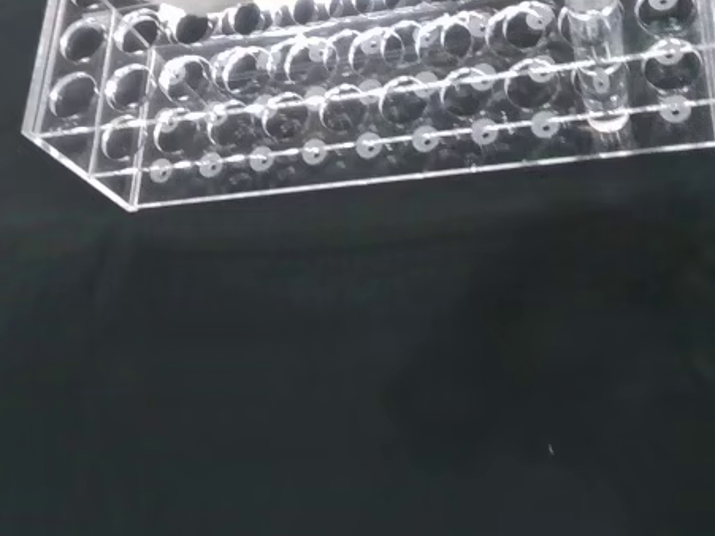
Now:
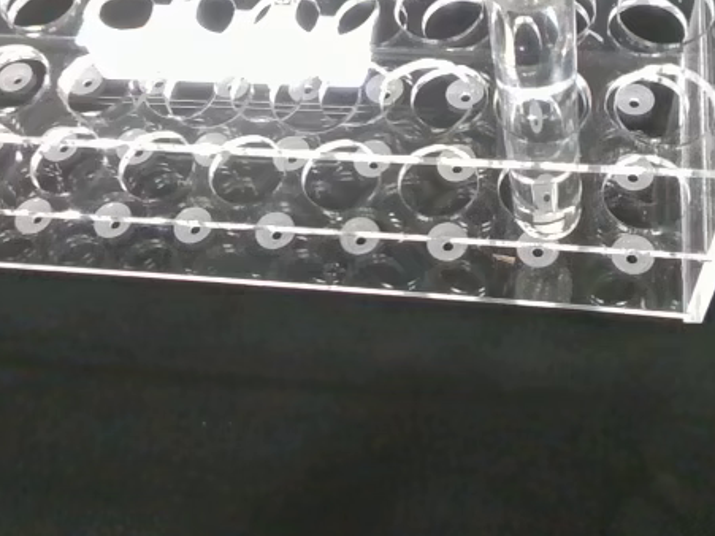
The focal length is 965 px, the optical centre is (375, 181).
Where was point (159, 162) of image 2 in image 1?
[341, 107]
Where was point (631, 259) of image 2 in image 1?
[674, 111]
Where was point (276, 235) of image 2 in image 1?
[427, 141]
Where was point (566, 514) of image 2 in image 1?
[652, 283]
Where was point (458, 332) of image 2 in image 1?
[562, 183]
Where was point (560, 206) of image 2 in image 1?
[612, 86]
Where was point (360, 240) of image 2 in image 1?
[485, 134]
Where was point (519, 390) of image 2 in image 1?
[609, 213]
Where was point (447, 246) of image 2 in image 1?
[545, 127]
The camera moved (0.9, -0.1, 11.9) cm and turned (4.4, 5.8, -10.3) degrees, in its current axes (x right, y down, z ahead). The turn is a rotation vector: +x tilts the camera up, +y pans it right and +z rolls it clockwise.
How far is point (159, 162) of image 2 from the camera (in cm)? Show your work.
In image 1: (341, 107)
Lens distortion: small
Without the rotation = (341, 107) rotated by (-4.4, -5.8, 10.3) degrees = (250, 167)
Parallax in x = 250 − 159 = 91 px
Pixels from centre = 250 − 375 = -125 px
Depth = (focal length × move right − pixels from centre × move ahead) ÷ parallax = (965 × 0.9 − (-125) × 11.9) ÷ 91 = (868.5 − (-1487.5)) ÷ 91 = 2356 ÷ 91 = 25.9 cm
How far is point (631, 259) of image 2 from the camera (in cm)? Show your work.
In image 1: (674, 111)
Lens distortion: small
Without the rotation = (674, 111) rotated by (-4.4, -5.8, 10.3) degrees = (571, 230)
Parallax in x = 571 − 631 = -60 px
Pixels from centre = 571 − 375 = 196 px
Depth = (focal length × move right − pixels from centre × move ahead) ÷ parallax = (965 × 0.9 − 196 × 11.9) ÷ (-60) = (868.5 − 2332.4) ÷ (-60) = -1463.9 ÷ (-60) = 24.4 cm
